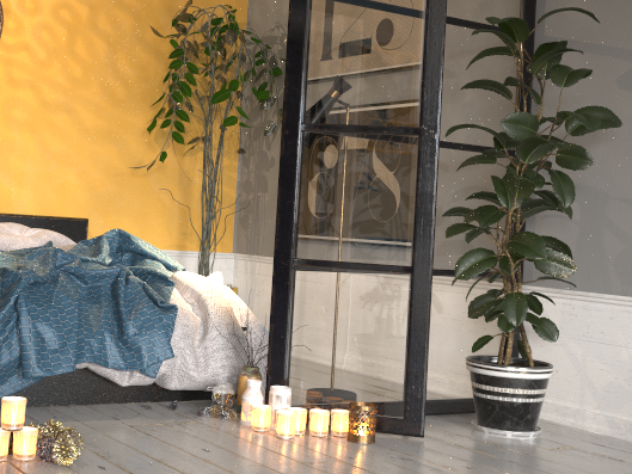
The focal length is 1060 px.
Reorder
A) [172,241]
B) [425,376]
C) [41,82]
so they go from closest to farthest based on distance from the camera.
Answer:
[425,376], [41,82], [172,241]

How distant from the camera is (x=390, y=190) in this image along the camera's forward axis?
4271 millimetres

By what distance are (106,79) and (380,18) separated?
2.91 m

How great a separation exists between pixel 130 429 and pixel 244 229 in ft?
10.9

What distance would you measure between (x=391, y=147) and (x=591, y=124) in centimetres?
78

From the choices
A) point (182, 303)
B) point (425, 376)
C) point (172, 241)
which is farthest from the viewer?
point (172, 241)

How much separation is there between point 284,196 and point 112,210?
2.71 metres

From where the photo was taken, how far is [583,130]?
14.3 feet

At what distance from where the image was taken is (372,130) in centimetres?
428

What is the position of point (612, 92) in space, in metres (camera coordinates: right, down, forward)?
(1.30, -0.64, 4.75)

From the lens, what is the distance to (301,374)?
4.34 m

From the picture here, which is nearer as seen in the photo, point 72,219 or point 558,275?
point 558,275

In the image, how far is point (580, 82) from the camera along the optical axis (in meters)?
4.90

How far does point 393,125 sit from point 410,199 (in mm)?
305

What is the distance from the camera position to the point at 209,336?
4.61m

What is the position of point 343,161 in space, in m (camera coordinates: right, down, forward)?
(0.11, -0.31, 4.30)

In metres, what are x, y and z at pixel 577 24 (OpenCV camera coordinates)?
(1.20, -0.98, 4.92)

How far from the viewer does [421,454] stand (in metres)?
3.98

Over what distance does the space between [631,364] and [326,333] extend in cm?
133

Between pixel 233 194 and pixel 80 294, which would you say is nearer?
pixel 80 294

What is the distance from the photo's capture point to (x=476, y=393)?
4.52 m

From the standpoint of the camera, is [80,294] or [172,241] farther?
[172,241]

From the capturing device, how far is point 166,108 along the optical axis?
6959 mm
